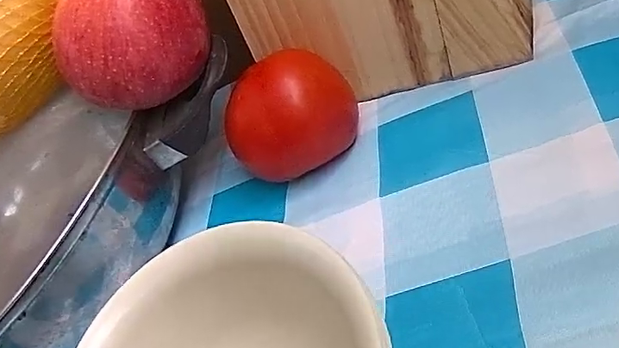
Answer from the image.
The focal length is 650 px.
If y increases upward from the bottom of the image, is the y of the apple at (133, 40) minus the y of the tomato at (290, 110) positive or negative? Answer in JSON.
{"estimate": "positive"}
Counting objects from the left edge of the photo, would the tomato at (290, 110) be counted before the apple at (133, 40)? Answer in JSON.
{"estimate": "no"}
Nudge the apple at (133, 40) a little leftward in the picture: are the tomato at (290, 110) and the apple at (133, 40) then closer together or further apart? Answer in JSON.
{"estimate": "further apart"}
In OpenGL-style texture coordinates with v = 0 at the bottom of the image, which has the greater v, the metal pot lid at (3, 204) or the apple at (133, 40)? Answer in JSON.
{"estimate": "the apple"}
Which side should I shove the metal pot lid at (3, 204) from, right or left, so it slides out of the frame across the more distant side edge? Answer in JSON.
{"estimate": "left"}
